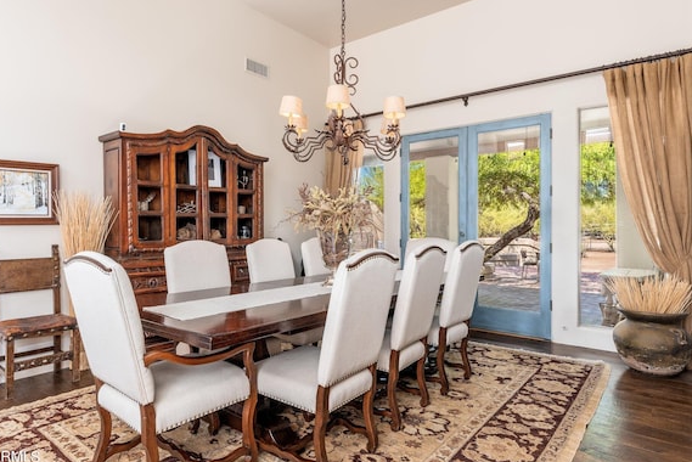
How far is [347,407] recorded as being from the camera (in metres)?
2.81

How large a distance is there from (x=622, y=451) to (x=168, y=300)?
2572 mm

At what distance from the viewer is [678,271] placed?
370cm

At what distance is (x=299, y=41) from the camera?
5.78m

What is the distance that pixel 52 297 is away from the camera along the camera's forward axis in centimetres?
356

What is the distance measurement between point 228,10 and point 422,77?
2.38m

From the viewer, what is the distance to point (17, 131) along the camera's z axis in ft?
11.0

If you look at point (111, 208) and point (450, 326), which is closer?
point (450, 326)

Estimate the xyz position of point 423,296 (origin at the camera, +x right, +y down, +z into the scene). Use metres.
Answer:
(0.46, 0.38, 2.60)

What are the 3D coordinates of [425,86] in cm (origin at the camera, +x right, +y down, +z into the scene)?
(96, -175, 533)

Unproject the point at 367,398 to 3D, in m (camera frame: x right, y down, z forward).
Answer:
(0.11, 0.86, 2.29)

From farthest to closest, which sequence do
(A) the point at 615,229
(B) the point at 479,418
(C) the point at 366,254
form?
1. (A) the point at 615,229
2. (B) the point at 479,418
3. (C) the point at 366,254

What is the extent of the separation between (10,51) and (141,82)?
1032 millimetres

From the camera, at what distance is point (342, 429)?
251 centimetres

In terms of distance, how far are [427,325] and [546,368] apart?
145 cm

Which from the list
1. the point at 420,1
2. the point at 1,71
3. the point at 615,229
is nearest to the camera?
the point at 1,71

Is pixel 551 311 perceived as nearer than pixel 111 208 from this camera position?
No

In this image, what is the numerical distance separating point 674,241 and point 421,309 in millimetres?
2547

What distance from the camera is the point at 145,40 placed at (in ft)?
13.5

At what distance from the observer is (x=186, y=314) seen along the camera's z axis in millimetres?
2220

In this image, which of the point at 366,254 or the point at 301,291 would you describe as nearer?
the point at 366,254

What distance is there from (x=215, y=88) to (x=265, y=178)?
118cm

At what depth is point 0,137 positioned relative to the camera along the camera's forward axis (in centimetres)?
326
